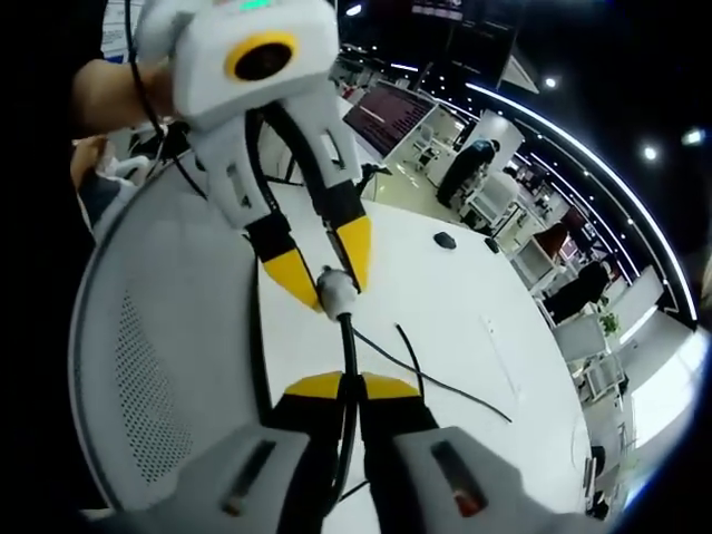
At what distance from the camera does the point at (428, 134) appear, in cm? 387 centimeters.
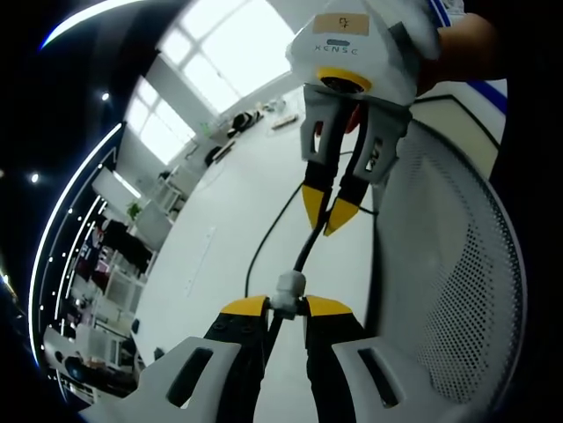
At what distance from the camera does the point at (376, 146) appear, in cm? 12 centimeters.
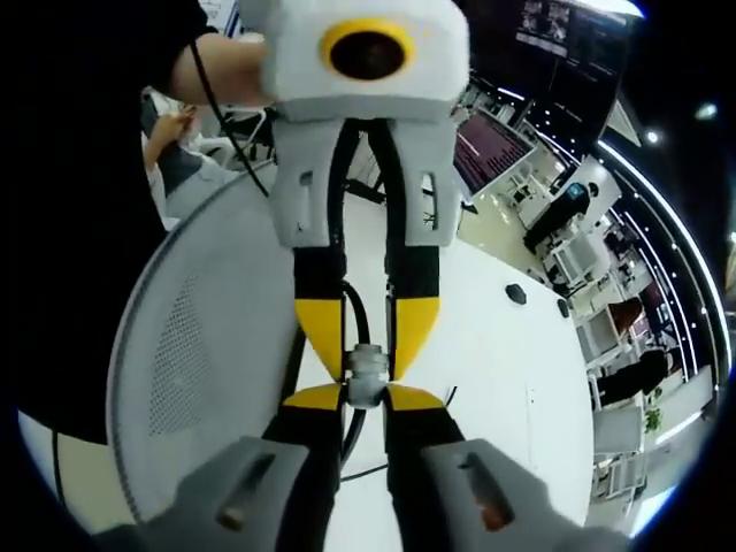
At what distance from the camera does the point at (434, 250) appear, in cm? 10 centimeters.
